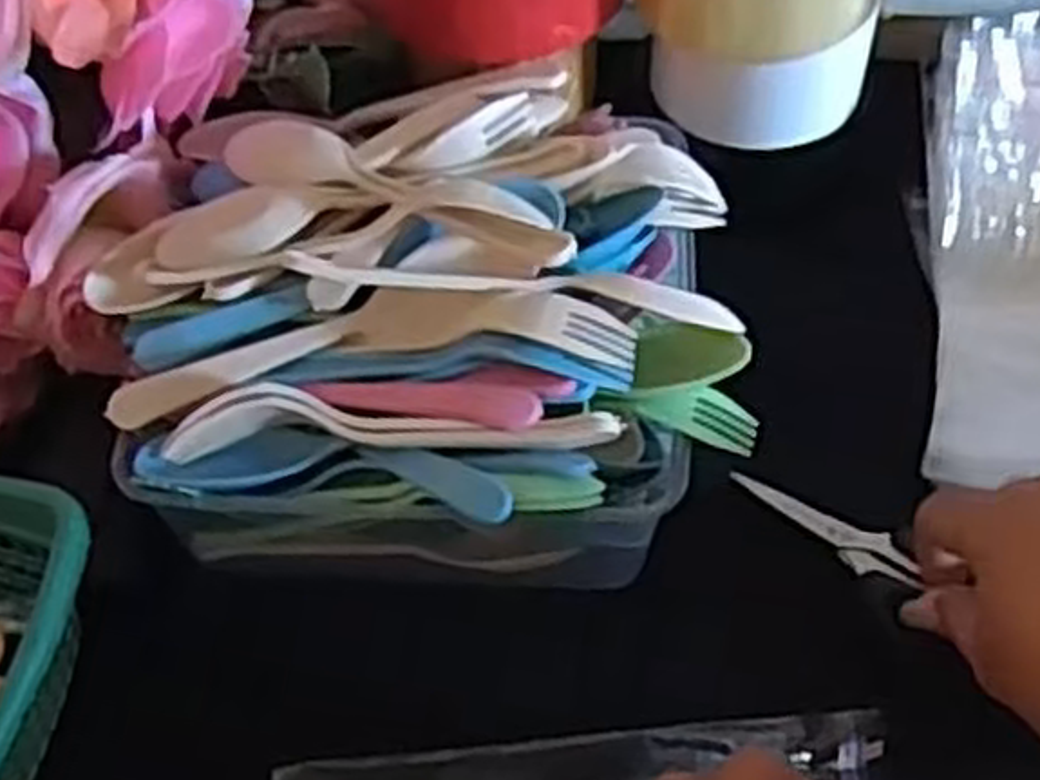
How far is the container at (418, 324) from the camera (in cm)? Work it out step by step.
Opposite edges: (98, 316), (734, 316)
Actual size ~ 23.6 cm
Size in pixels = 734 - 98 = 636 px
Focal length ~ 1340 px
Distance from the camera = focal length * actual size / size in pixels = 1340 * 23.6 / 636 = 49.7 cm
